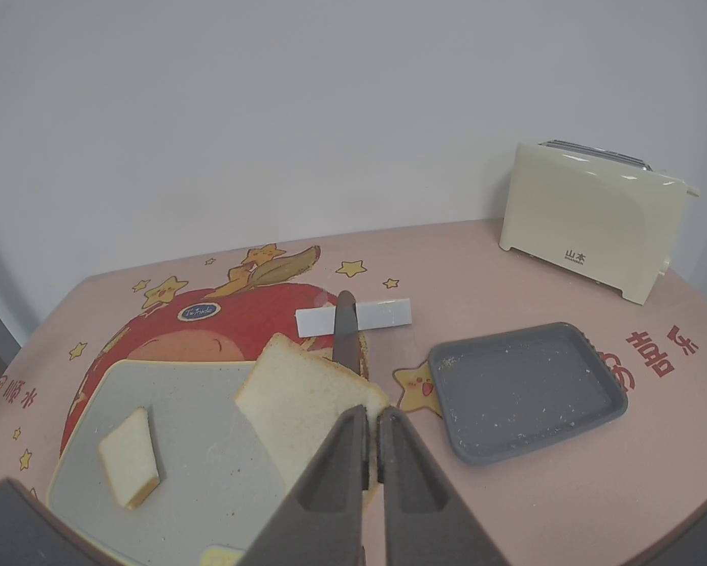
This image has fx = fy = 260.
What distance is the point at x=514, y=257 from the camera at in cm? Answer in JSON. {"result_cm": 34}
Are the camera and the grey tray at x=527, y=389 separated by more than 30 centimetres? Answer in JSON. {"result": false}
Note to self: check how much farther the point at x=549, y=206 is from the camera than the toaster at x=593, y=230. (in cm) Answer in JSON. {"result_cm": 4}
